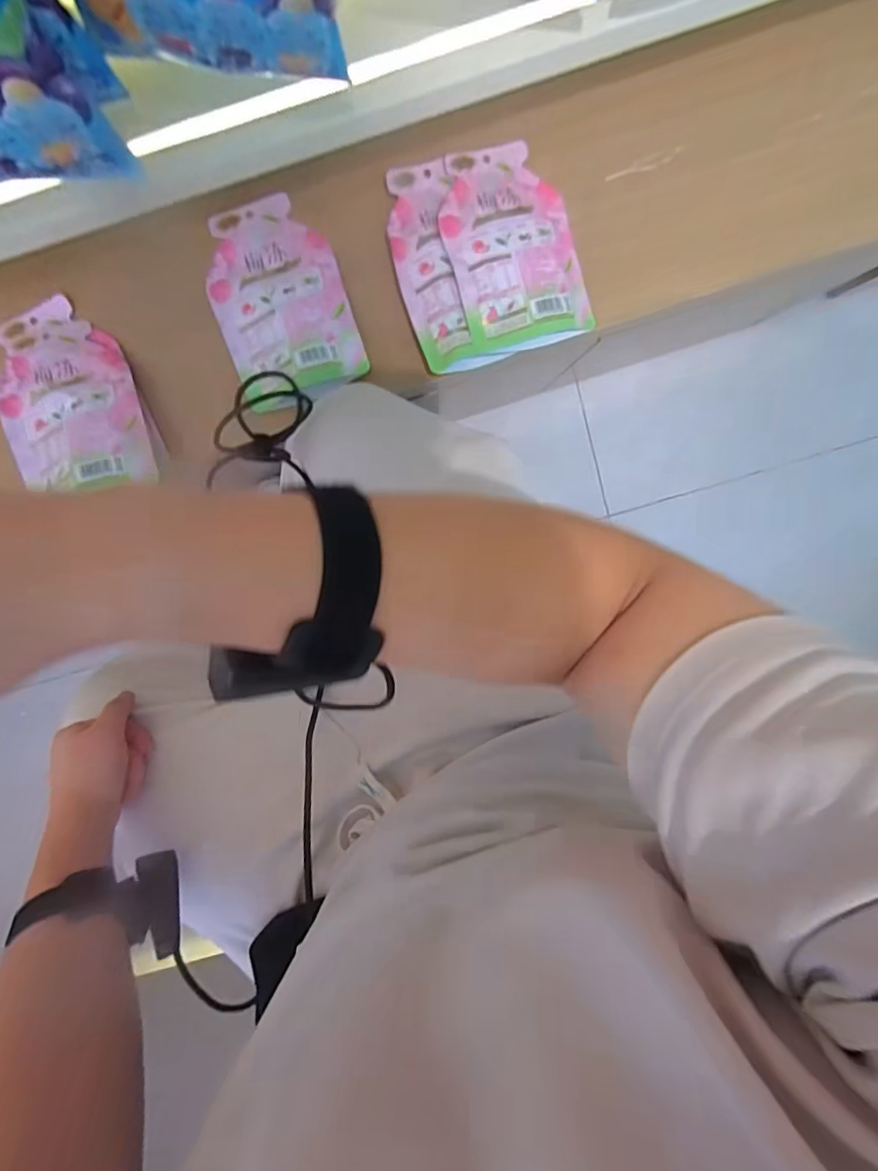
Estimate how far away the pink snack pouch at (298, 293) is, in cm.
52.8
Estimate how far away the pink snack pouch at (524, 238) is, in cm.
52.3
